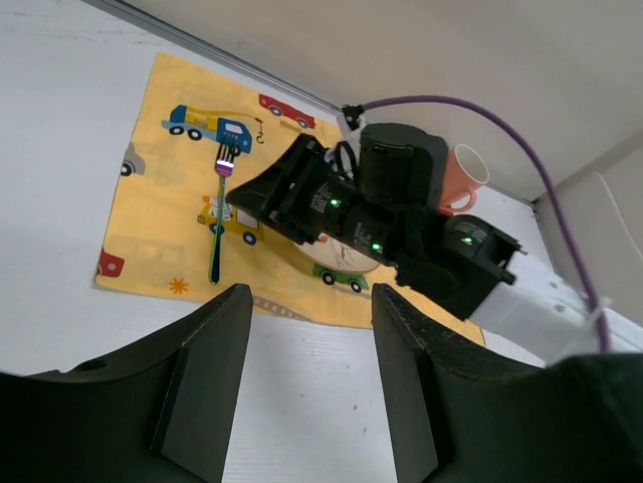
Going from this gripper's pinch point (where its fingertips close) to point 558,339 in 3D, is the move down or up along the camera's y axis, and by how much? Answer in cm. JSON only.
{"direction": "down", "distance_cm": 5.5}

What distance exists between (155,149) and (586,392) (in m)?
0.514

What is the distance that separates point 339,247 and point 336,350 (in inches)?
5.66

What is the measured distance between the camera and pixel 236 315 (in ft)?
0.422

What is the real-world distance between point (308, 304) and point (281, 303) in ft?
0.121

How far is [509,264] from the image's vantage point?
1.028 feet

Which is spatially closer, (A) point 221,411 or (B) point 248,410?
(A) point 221,411

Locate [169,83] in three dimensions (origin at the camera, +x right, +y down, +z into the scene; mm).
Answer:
(-214, -226, 538)

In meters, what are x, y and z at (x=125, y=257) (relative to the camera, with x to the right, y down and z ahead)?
(-0.204, 0.010, 0.399)

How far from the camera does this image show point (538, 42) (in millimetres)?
648

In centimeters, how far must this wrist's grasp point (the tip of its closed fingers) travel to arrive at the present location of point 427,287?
19.2

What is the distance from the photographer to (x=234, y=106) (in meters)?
0.581

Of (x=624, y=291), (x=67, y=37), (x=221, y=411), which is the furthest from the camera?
(x=624, y=291)

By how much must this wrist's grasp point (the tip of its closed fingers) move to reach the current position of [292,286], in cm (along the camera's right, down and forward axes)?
(-3.3, 3.2, 33.9)

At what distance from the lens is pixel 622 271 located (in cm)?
80.8

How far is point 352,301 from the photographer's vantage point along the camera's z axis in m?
0.526

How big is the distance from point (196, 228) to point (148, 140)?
0.129m

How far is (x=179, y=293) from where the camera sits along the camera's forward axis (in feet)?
1.351

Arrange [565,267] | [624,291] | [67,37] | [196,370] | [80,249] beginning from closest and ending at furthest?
1. [196,370]
2. [80,249]
3. [67,37]
4. [624,291]
5. [565,267]

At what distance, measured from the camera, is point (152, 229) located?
42.8 cm

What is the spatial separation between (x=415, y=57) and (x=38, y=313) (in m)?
0.642

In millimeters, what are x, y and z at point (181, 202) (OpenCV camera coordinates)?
(-168, -52, 461)

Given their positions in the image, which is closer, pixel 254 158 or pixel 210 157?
pixel 210 157

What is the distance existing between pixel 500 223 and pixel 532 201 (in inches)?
9.63

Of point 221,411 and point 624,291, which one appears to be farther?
point 624,291

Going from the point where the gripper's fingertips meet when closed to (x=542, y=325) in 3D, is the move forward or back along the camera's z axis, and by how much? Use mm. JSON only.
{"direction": "forward", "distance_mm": 151}

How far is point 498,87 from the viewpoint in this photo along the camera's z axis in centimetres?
71.9
